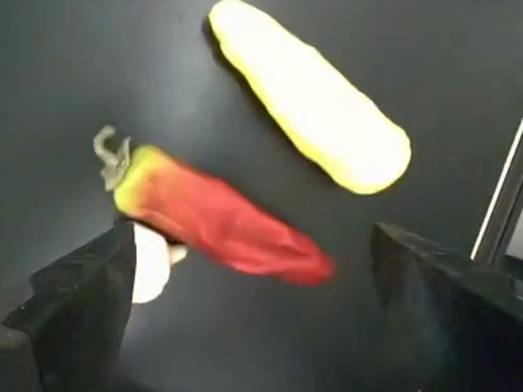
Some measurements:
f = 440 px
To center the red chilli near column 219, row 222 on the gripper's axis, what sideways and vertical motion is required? To center the red chilli near column 219, row 222 on the tool axis, the gripper moves 0.9 centimeters left and 4.0 centimeters down.
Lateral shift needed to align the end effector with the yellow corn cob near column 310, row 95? For the yellow corn cob near column 310, row 95: 3.4 centimeters right.
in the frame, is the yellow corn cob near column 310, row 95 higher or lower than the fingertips The yellow corn cob near column 310, row 95 is higher in the frame.
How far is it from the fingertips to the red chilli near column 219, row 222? 9.6 centimeters from the fingertips.
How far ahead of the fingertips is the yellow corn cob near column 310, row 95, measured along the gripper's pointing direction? That'd be 11.0 centimeters.
